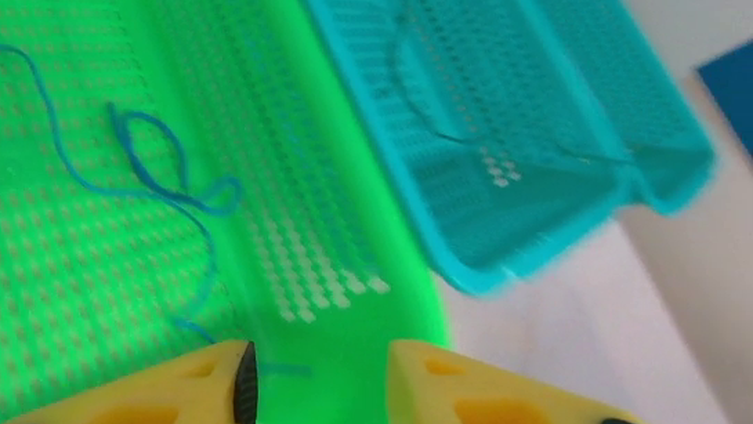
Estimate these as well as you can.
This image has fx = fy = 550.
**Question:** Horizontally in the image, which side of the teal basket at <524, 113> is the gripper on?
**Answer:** left

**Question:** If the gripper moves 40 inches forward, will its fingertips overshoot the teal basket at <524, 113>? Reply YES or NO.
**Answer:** YES

